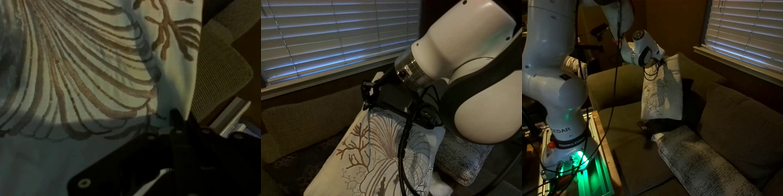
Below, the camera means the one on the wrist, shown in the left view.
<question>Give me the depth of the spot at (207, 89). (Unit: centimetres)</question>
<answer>46.0 cm</answer>
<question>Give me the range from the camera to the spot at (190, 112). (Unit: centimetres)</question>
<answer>15.7 cm</answer>
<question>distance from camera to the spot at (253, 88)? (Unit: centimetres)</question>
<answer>71.1 cm</answer>
